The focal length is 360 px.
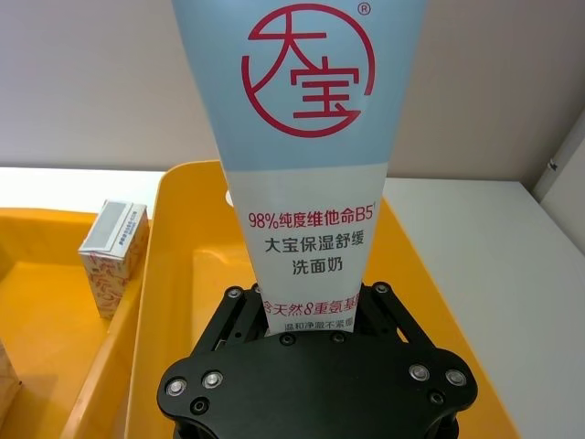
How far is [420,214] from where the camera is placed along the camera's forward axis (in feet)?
1.553

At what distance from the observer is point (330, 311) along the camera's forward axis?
0.122 meters

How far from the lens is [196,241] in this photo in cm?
37.9

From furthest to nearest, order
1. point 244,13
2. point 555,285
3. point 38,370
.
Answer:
1. point 555,285
2. point 38,370
3. point 244,13

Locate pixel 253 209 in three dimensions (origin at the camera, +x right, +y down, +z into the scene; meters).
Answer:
(-0.011, -0.002, 0.101)

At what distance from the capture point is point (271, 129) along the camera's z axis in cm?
8.7

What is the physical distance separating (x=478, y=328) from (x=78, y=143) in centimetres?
50.0

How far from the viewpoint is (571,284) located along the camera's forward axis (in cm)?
40.3

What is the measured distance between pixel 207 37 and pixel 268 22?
0.014m

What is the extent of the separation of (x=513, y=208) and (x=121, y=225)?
48.7 centimetres

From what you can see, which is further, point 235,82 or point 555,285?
point 555,285

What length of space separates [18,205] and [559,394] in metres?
0.586

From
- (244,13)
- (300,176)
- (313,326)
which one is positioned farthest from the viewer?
(313,326)

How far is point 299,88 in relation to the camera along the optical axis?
81 mm

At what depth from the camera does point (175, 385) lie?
0.110 meters

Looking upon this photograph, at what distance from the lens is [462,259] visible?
0.416 metres

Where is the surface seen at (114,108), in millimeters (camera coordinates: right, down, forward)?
(-206, -126, 410)

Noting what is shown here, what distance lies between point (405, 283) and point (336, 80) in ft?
0.757

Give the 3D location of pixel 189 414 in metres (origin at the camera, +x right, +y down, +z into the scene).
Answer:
(-0.029, 0.055, 0.099)

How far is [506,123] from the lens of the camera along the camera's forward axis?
0.463 meters

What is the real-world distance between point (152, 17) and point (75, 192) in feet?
0.755
